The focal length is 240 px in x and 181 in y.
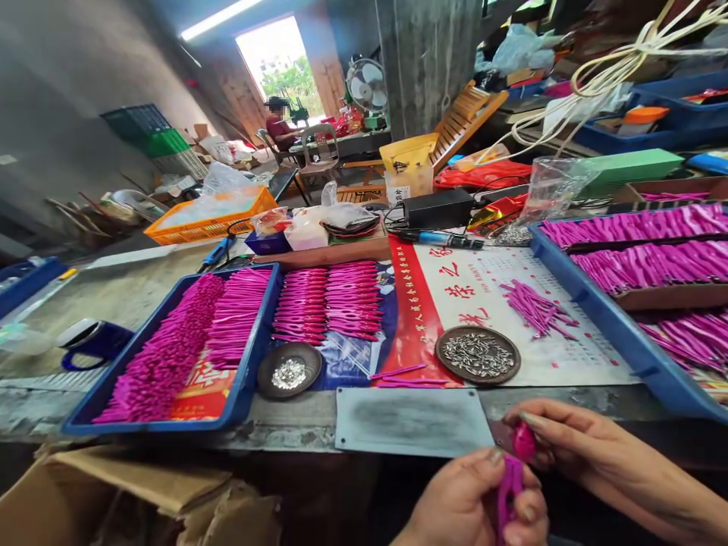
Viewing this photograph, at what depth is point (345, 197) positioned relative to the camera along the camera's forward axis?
5.343 feet

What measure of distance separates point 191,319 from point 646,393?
759 mm

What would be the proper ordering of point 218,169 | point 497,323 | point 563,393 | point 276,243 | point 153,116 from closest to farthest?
point 563,393 < point 497,323 < point 276,243 < point 218,169 < point 153,116

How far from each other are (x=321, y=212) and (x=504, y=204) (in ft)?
1.497

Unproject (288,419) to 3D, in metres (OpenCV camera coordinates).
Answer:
(-0.117, 0.300, 0.360)

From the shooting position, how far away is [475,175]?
0.799 metres

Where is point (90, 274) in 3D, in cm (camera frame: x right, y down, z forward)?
(-119.7, 0.7, 93.9)

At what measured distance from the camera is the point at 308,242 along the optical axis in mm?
555

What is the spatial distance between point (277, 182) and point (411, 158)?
4.458 ft

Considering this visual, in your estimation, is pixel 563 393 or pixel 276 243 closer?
pixel 563 393

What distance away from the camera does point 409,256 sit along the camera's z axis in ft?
2.039

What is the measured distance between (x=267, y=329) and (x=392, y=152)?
2.525ft

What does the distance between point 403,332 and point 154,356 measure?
17.82 inches

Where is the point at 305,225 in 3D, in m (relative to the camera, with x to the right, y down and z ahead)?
(-0.130, -0.139, 0.520)

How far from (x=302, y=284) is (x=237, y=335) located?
19.9cm

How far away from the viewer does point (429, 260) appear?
23.48 inches

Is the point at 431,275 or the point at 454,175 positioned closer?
the point at 431,275

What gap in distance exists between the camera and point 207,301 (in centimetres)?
54.8

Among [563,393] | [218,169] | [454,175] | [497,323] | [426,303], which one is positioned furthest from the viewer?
[218,169]

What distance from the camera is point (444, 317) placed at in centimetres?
46.3

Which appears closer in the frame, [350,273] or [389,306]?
[389,306]

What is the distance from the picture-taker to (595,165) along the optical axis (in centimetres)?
46.6

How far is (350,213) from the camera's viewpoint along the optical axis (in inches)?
21.41
